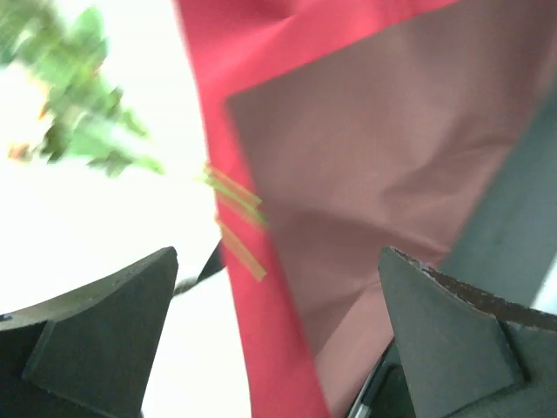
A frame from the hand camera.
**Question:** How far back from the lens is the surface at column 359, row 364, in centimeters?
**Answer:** 37.0

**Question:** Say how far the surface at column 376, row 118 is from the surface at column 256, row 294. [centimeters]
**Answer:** 25.9

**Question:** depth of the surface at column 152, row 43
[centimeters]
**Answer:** 42.4

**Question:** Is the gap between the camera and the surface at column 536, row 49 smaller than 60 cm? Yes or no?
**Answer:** Yes

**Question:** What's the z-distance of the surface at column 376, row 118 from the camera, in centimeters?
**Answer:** 40.6

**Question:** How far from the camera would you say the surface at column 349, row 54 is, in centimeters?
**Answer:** 40.5

